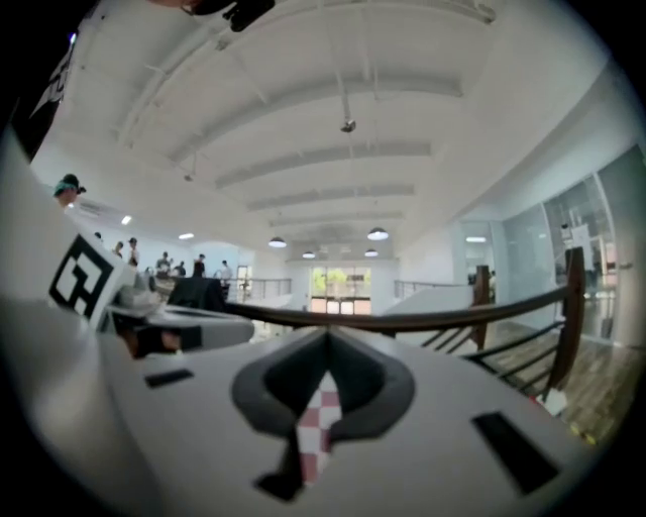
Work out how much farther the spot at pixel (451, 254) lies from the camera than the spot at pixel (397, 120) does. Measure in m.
About 0.67 metres

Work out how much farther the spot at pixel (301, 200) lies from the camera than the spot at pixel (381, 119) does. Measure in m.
About 2.81 metres

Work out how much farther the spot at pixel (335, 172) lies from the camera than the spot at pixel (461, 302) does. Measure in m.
About 2.04 metres

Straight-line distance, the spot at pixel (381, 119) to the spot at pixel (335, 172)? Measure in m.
About 1.79 metres

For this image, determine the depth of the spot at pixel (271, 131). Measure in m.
About 2.45 metres

